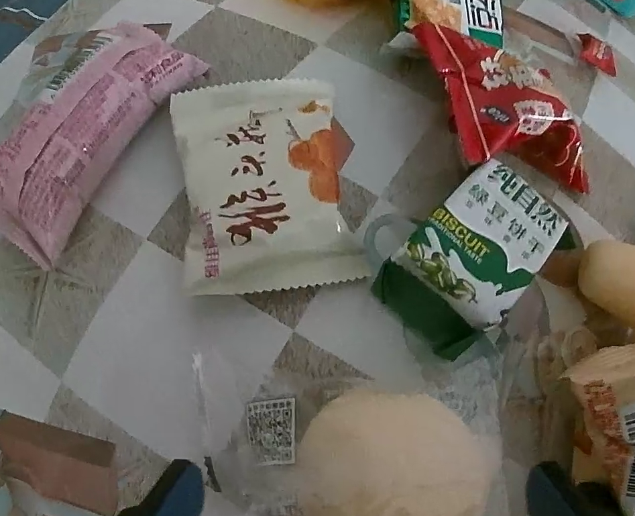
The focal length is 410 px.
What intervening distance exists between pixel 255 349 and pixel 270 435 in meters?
0.05

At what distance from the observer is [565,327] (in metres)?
0.17

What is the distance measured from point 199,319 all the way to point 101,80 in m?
0.11

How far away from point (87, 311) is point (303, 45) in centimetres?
17.1

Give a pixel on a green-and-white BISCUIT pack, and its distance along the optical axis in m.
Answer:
[470, 250], 0.140 m

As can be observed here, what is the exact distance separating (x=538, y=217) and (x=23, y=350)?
222 millimetres

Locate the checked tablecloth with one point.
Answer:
(28, 358)

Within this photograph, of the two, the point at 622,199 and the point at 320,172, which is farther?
the point at 622,199

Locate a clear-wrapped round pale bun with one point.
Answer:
[394, 484]

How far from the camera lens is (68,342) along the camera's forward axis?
0.481 ft

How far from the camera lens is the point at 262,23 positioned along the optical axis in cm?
21.5

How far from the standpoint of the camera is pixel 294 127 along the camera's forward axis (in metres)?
0.16

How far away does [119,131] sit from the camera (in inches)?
6.08

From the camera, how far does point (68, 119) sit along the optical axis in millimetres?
139

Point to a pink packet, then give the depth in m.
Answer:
(76,123), 0.140 m

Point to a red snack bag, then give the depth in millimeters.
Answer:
(504, 104), 158 millimeters

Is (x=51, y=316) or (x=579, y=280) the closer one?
(x=51, y=316)

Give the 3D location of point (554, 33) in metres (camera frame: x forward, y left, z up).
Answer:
(0.245, -0.169, 0.185)

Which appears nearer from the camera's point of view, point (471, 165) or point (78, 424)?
point (78, 424)

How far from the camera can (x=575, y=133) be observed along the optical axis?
165mm

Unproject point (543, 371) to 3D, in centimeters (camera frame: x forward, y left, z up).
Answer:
(15.8, -10.0, -4.7)

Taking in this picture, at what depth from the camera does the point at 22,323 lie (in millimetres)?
146

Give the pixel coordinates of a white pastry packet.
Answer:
(263, 190)
